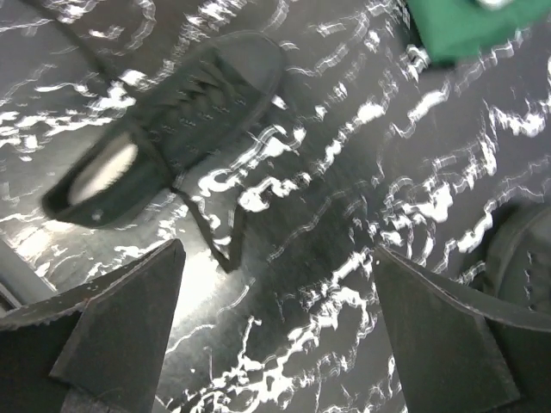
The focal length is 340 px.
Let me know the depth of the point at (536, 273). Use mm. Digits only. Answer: 340
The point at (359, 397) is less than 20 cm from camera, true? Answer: no
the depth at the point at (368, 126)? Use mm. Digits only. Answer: 360
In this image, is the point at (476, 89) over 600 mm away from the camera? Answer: no
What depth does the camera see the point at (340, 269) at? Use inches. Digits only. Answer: 13.8
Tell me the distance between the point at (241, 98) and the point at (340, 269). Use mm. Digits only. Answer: 195
